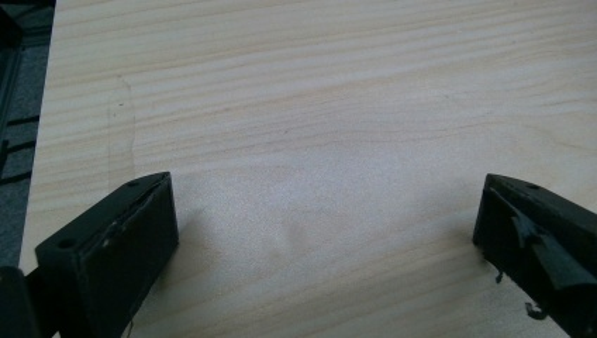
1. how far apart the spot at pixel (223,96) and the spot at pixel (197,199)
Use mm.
Roughly 60mm.
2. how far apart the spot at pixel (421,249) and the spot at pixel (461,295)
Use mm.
Roughly 23mm.
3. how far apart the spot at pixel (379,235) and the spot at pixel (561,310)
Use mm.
Roughly 71mm.
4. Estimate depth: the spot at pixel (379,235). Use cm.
Roughly 13.6cm.
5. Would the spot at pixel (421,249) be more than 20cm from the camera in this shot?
No.
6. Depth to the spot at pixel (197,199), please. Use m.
Roughly 0.143m.
